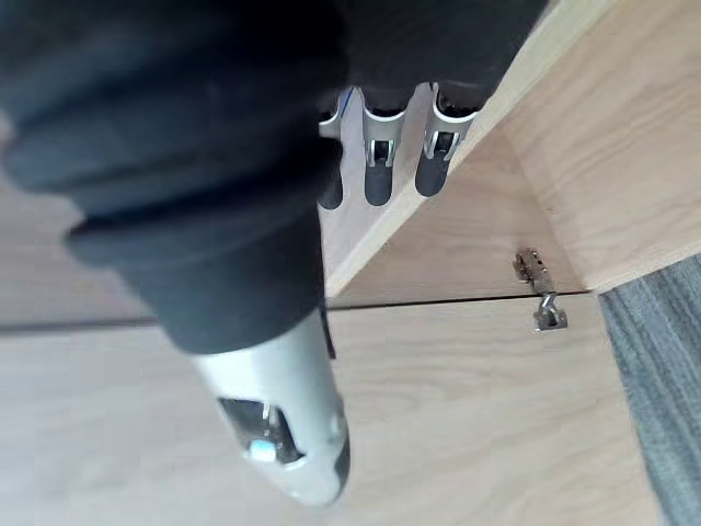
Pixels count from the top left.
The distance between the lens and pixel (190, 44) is 3.8 cm.
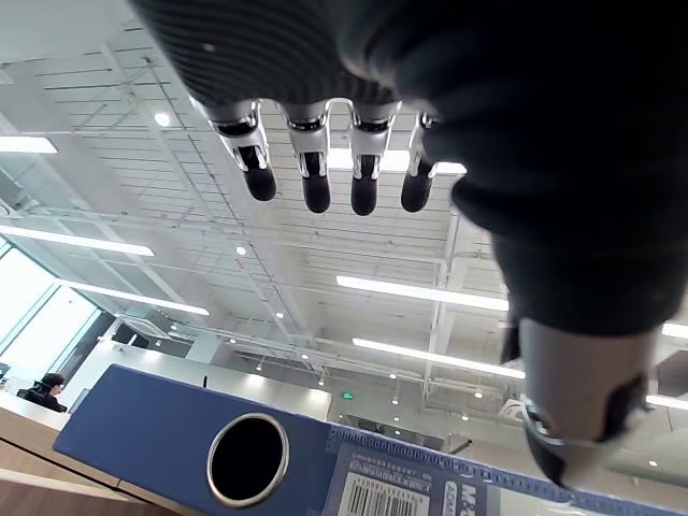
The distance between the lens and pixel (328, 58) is 6.0 cm.
